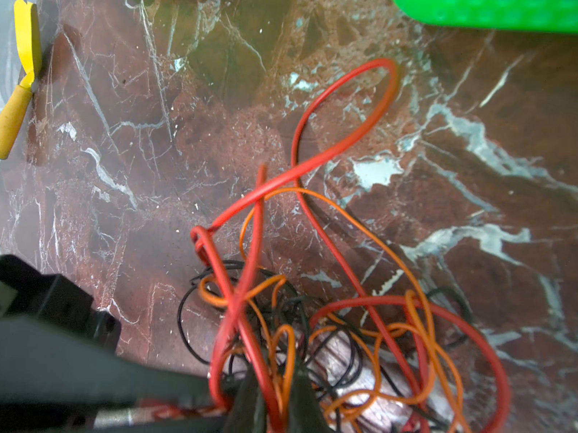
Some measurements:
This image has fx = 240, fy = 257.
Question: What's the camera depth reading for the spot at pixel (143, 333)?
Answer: Depth: 19.2 centimetres.

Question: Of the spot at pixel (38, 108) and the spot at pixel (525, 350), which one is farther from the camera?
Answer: I think the spot at pixel (38, 108).

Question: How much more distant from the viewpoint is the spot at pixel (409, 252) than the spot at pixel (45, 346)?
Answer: The gap is 4.3 centimetres.

